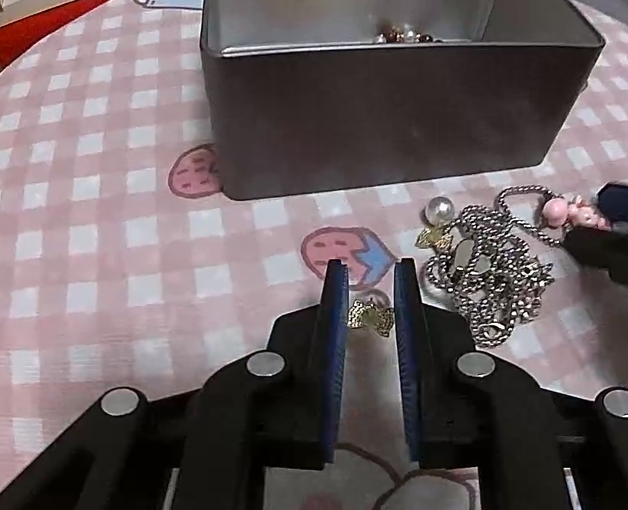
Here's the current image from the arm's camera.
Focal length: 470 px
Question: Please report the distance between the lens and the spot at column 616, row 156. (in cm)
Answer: 19.5

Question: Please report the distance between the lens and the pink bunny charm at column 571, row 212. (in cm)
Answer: 17.1

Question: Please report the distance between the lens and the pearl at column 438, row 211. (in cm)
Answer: 16.8

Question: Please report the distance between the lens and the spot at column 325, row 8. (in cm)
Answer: 20.4

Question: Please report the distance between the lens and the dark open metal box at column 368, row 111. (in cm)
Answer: 14.6

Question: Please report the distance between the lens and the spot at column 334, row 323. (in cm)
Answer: 9.7

